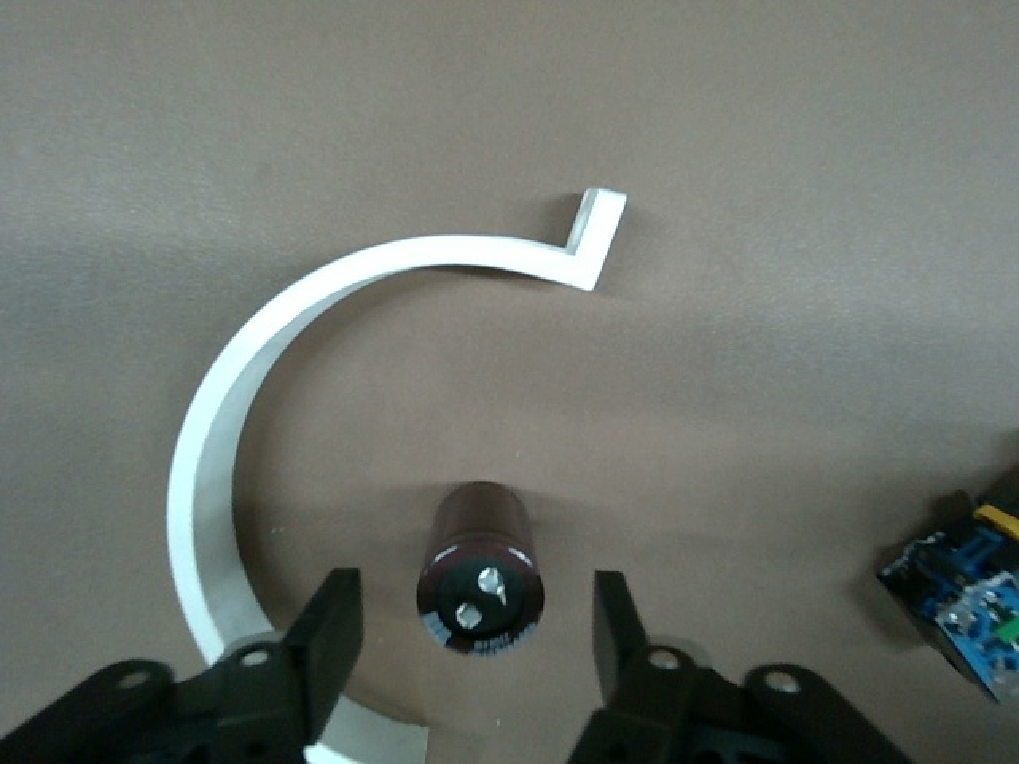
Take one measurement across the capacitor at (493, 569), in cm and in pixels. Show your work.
Real size ≈ 2.5 cm
Endpoints: (424, 569), (537, 569)
Size in pixels = 537 - 424 = 113 px
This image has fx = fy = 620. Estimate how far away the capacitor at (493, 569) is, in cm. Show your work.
Distance = focal length · real size / size in pixels = 620 · 2.5 / 113 = 13.7 cm
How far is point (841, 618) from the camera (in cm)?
19.0
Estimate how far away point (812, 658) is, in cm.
19.2
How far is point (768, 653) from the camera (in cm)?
19.3
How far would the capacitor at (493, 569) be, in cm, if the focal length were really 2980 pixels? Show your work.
Distance = focal length · real size / size in pixels = 2980 · 2.5 / 113 = 65.9 cm
